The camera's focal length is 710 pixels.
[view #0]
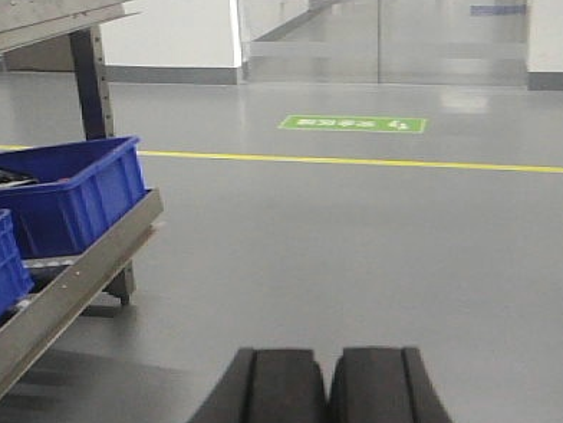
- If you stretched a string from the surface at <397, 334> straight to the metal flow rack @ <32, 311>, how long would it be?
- 0.9 m.
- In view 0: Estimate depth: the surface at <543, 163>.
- 2.9 m.
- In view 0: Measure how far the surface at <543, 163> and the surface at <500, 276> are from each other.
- 1.0 m.
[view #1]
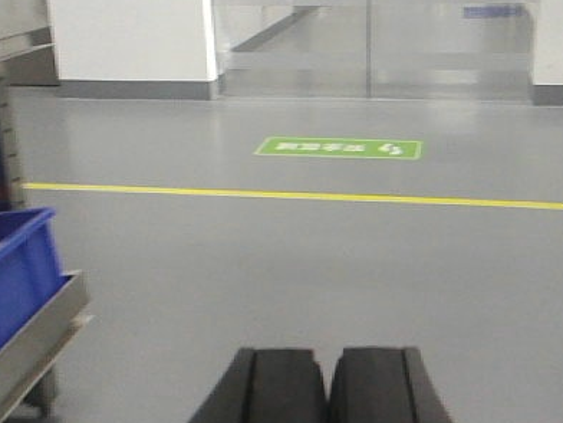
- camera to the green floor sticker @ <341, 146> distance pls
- 3.2 m.
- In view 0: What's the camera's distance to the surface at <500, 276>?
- 2.0 m.
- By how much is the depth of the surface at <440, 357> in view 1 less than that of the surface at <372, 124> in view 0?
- 1.8 m.
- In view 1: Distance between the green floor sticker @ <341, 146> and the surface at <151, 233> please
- 1.1 m.
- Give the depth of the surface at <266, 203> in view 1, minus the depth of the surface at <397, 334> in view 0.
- 0.8 m.
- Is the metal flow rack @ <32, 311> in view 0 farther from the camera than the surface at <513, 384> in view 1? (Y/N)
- N.
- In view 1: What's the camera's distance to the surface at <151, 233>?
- 2.4 m.
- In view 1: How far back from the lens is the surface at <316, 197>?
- 2.6 m.
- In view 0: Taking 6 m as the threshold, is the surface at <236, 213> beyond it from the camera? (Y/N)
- N.
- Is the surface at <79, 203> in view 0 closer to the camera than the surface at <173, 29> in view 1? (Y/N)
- Y.
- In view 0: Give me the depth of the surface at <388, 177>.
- 2.8 m.
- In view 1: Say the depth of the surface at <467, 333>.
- 1.8 m.
